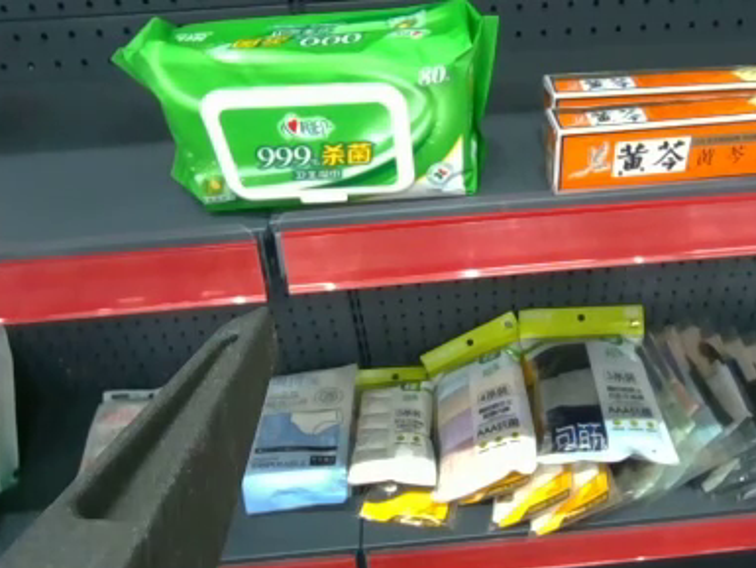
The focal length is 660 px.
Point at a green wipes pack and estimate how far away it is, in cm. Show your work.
Position in the image: (323, 105)
Edge pixels: (165, 115), (486, 95)
Size in the image = sqrt((486 - 165)^2 + (115 - 95)^2) = 322 px
Physical size ≈ 18.3 cm
Depth = focal length * physical size / size in the image = 660 * 18.3 / 322 = 37.5 cm
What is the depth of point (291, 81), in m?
0.361
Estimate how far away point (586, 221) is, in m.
0.422
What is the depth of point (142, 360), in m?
0.868
